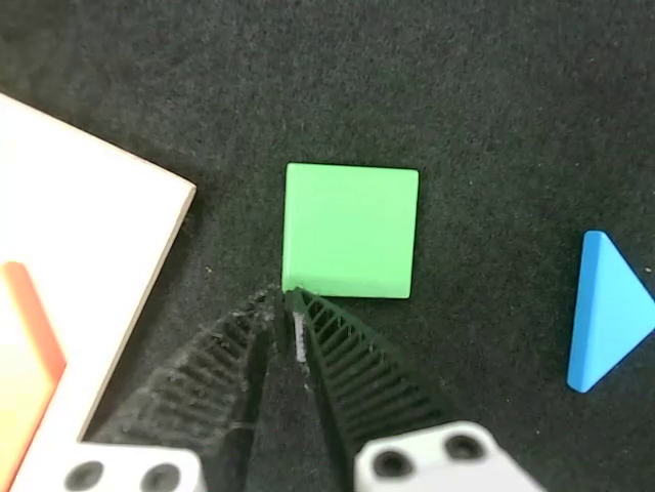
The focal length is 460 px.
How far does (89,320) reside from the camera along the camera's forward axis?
130mm

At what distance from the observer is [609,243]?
13.6 cm

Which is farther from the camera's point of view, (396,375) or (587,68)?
(587,68)

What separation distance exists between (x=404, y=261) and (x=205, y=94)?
0.07 metres

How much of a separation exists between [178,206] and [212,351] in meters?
0.04

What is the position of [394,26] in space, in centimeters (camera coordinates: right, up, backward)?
(2.0, 5.9, -13.0)

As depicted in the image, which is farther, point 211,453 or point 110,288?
point 110,288

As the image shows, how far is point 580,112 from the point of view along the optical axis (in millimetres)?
137

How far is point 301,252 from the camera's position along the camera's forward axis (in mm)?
127

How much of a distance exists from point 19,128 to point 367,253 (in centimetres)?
9.9

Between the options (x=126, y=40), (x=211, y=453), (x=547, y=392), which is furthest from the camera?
(x=547, y=392)

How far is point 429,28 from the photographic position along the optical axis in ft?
0.43

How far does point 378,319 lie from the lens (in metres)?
0.14

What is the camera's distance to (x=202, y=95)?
127 millimetres

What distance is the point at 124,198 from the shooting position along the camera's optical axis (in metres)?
0.13

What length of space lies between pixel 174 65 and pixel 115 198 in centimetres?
3.9

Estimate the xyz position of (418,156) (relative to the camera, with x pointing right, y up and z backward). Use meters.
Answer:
(0.028, 0.024, -0.135)

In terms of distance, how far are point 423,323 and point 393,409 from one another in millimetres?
56

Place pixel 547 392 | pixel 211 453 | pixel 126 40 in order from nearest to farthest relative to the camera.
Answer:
1. pixel 211 453
2. pixel 126 40
3. pixel 547 392

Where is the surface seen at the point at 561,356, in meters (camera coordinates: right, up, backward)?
(0.075, -0.037, -0.146)

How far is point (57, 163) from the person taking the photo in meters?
0.12

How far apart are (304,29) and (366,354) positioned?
8.8 cm

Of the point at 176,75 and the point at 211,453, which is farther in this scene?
the point at 176,75
